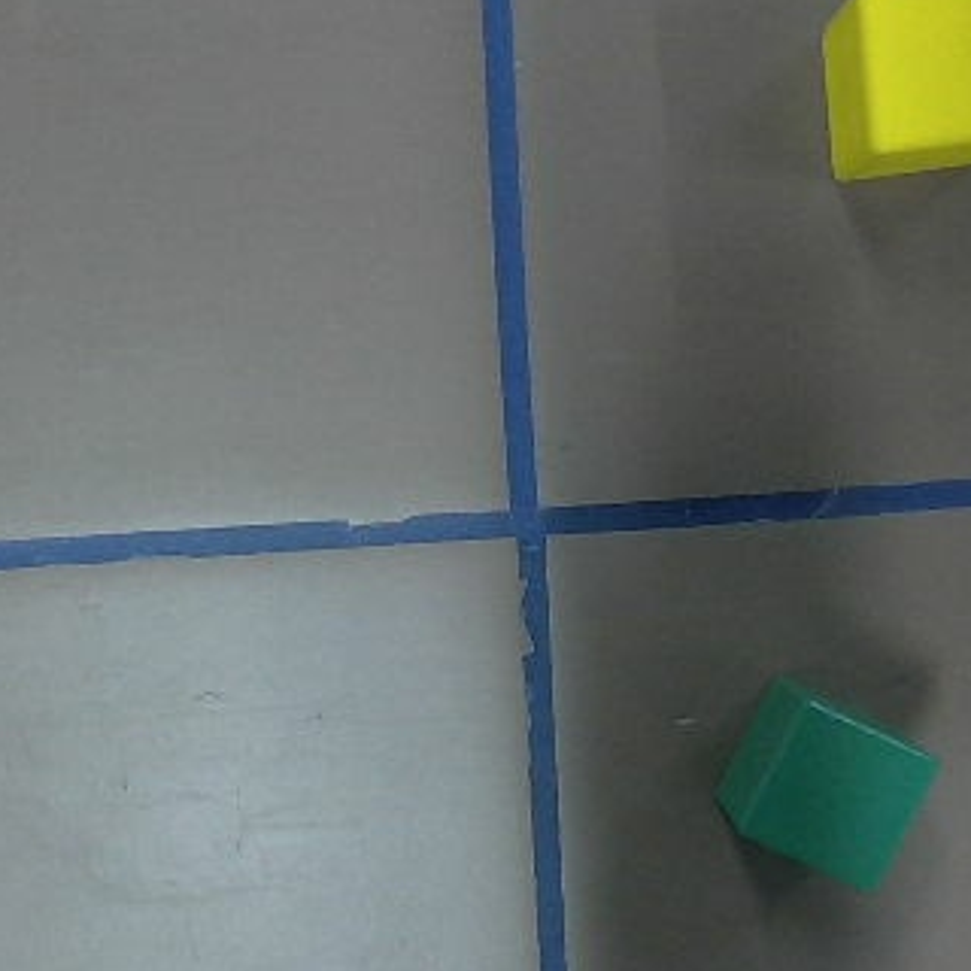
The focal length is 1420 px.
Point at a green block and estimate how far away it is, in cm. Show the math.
Location: (826, 790)
Edges: (740, 744), (905, 827)
Size in pixels = √((905 − 740)² + (827 − 744)²) = 185 px
Physical size ≈ 6.1 cm
Distance from the camera = focal length × physical size ÷ size in pixels = 1420 × 6.1 ÷ 185 = 46.8 cm
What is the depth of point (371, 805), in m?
0.523
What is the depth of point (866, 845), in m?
0.475
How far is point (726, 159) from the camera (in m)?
0.469
